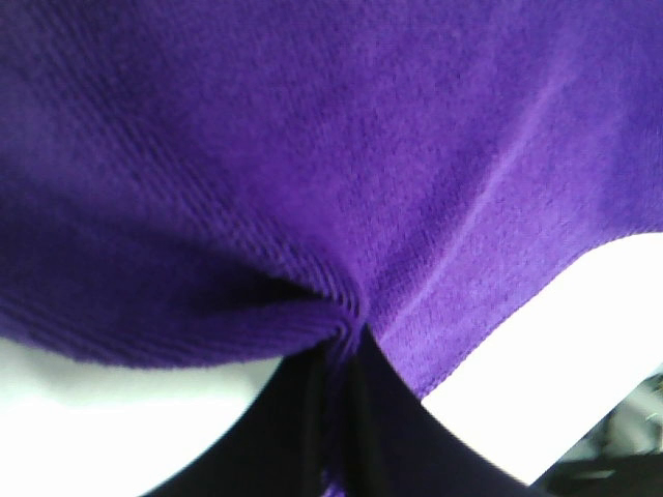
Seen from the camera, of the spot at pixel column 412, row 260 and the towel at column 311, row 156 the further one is the spot at pixel column 412, row 260.
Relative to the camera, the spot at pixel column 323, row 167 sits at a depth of 0.10 metres.
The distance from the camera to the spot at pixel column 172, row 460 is 0.11 metres.
